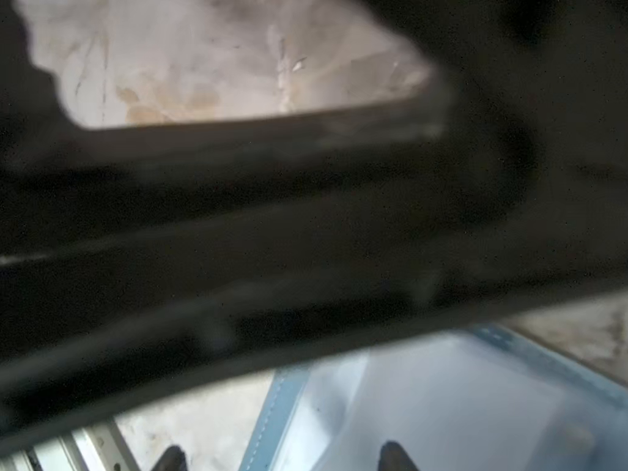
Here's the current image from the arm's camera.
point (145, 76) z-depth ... 17.2cm
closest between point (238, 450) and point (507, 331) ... Point (507, 331)
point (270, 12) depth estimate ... 14.8cm
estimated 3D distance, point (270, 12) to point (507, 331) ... 12.5cm
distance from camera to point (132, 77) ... 17.6cm
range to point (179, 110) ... 16.4cm
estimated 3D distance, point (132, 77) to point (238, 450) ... 15.0cm
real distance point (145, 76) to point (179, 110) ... 2.5cm
